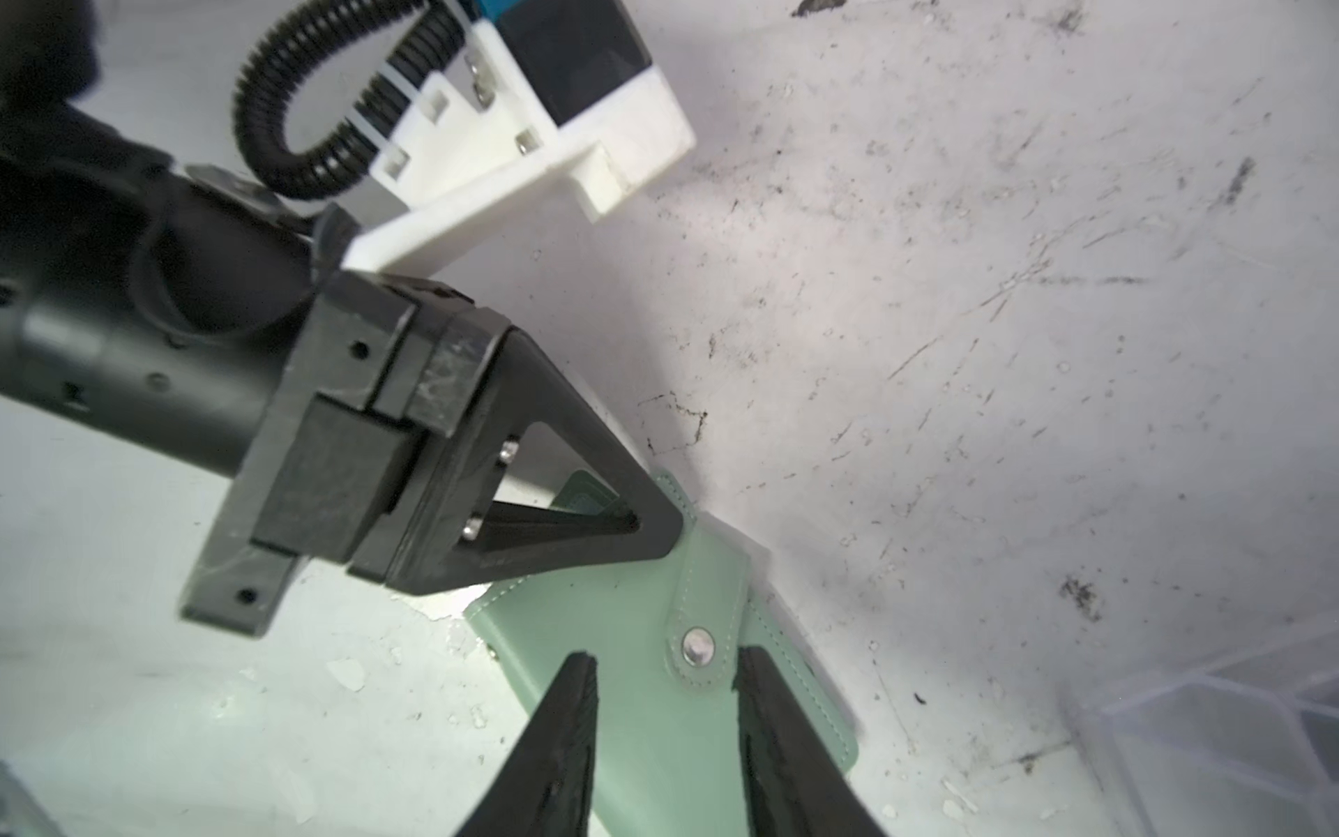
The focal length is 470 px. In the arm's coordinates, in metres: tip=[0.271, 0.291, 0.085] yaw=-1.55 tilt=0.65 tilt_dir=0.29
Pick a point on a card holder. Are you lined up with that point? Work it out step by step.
Card holder: at (622, 615)
Going straight down, the gripper lands at: (701, 603)
Offset right in the picture ≈ -0.025 m
Offset up in the picture ≈ -0.002 m
Picture right, in the arm's axes = (cos(yaw), sin(yaw)) = (cos(-1.55), sin(-1.55)) = (0.021, -1.000)
Picture up, in the arm's axes = (-sin(yaw), cos(yaw)) = (1.000, 0.021)
Move = offset right × picture right + offset up × picture up = -0.025 × (0.021, -1.000) + (-0.002) × (1.000, 0.021) = (-0.003, 0.025) m
New position = tip + move = (0.271, 0.291) + (-0.003, 0.025) = (0.268, 0.316) m
Distance to move = √((-0.003)² + 0.025²) = 0.025 m
Lined up (within 0.02 m)? 0.025 ≥ 0.02, so no
